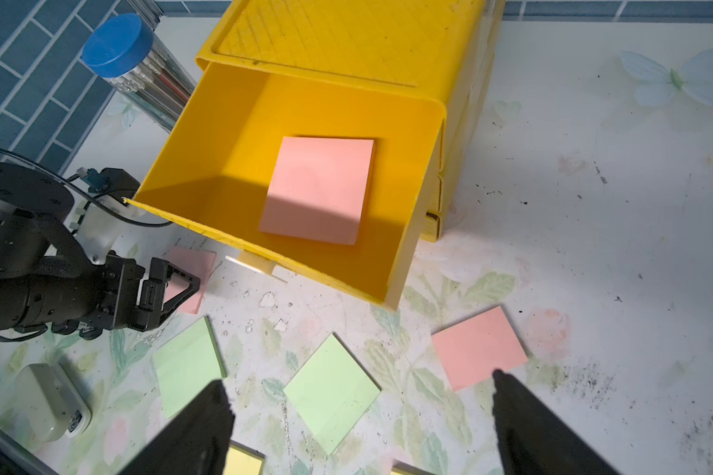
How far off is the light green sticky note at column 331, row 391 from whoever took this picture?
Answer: 33.0 cm
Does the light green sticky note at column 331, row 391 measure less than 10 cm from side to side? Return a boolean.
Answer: true
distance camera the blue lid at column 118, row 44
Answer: 29.8 cm
